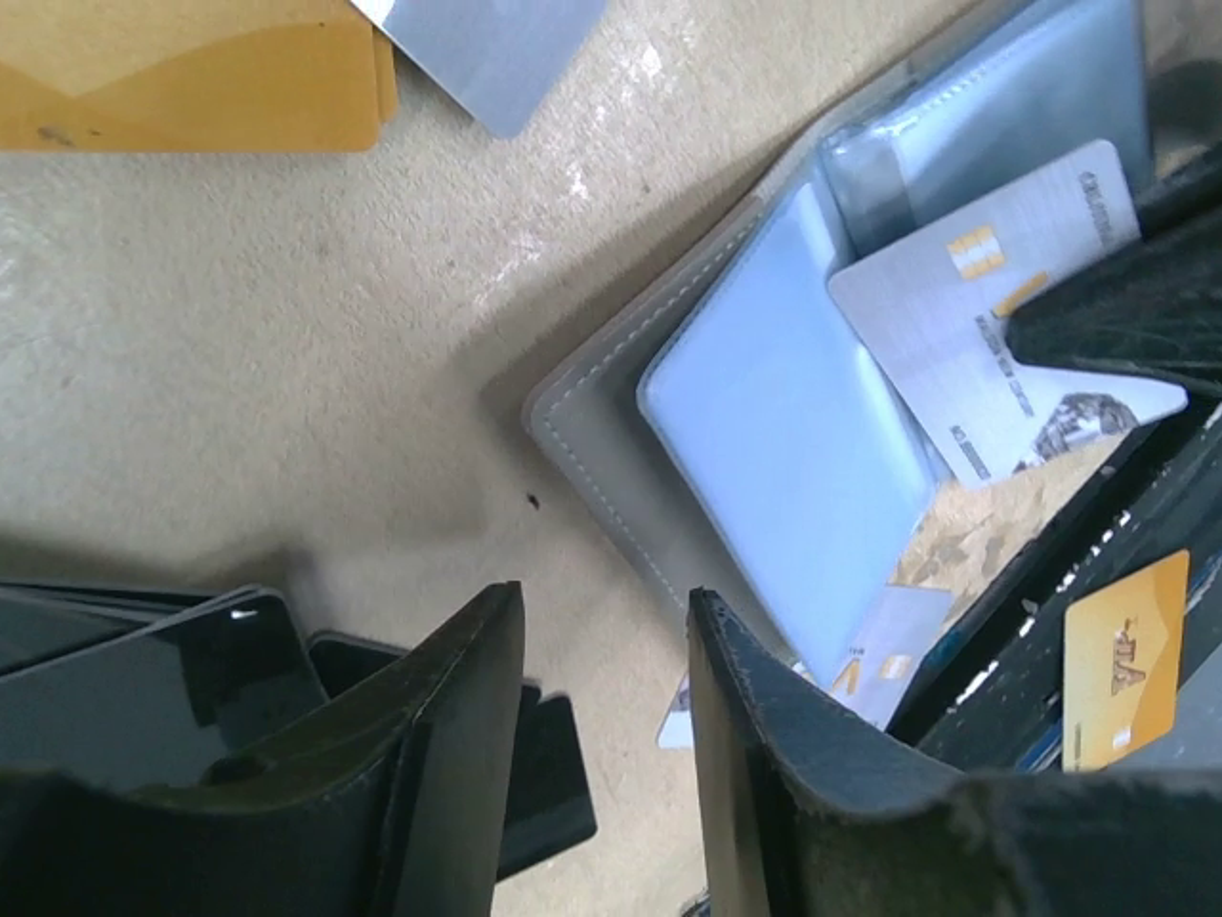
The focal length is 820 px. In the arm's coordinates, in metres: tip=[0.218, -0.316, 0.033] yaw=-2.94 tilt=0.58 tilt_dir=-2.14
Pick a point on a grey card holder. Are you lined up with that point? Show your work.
Grey card holder: pixel (1007, 71)
Spot straight below the gripper: (554, 533)
Gap right in the image ≈ 0.085 m
Gap up in the image ≈ 0.088 m
Image right, in the arm's axes = (cos(yaw), sin(yaw)) = (cos(-2.94), sin(-2.94)) = (-0.980, -0.200)
Image up, in the arm's axes = (-sin(yaw), cos(yaw)) = (0.200, -0.980)
Move = gap right × image right + gap up × image up = 0.085 × (-0.980, -0.200) + 0.088 × (0.200, -0.980) = (-0.066, -0.103) m
Target = tip + move = (0.218, -0.316) + (-0.066, -0.103) = (0.152, -0.419) m
Distance to move = √((-0.066)² + (-0.103)²) = 0.122 m
Lined up (within 0.02 m)? 0.122 ≥ 0.02, so no
